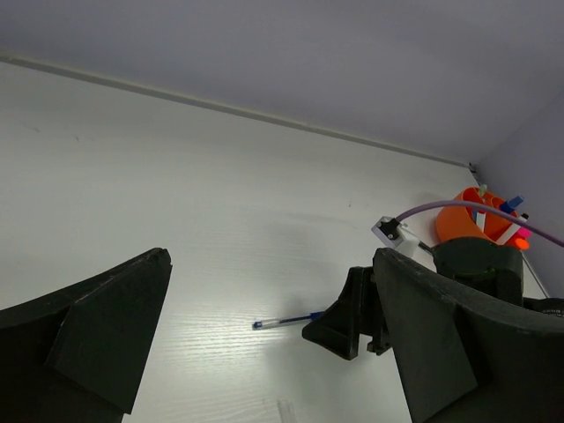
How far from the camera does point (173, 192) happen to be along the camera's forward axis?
1.664 ft

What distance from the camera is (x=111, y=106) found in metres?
0.555

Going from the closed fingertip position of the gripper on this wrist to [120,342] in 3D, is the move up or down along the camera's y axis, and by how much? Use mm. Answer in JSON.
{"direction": "down", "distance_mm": 23}

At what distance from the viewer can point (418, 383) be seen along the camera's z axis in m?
0.104

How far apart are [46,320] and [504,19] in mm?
822

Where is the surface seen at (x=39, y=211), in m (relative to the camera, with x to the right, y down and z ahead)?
(-0.297, -0.006, 0.413)

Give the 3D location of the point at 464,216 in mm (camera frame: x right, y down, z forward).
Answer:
(330, 0, 627)

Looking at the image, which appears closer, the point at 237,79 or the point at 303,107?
the point at 237,79

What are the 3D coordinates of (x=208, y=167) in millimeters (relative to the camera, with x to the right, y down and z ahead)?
(-124, -79, 562)

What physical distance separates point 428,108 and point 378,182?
0.761 feet

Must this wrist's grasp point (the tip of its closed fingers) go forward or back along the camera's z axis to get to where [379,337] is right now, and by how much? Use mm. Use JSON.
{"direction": "forward", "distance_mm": 222}

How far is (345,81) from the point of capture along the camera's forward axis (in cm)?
69.7

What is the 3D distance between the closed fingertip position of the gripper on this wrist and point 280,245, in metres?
0.382

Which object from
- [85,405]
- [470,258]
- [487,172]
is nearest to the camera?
[85,405]

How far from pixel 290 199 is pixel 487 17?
49.5cm

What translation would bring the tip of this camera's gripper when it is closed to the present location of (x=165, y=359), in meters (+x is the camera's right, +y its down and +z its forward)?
(-0.126, 0.141, 0.228)

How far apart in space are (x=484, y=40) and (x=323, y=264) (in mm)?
543

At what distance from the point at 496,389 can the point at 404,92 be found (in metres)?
0.770

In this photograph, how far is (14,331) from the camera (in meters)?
0.066

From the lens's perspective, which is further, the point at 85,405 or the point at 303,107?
the point at 303,107

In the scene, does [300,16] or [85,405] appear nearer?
[85,405]

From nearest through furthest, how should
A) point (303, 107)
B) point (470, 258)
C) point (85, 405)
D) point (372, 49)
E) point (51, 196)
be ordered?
1. point (85, 405)
2. point (470, 258)
3. point (51, 196)
4. point (372, 49)
5. point (303, 107)

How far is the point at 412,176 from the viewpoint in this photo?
2.608 feet

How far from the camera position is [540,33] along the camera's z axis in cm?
66.7

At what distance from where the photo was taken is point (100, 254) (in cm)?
41.4

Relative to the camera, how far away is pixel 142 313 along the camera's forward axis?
12.2 centimetres

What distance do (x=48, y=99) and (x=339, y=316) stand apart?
0.523m
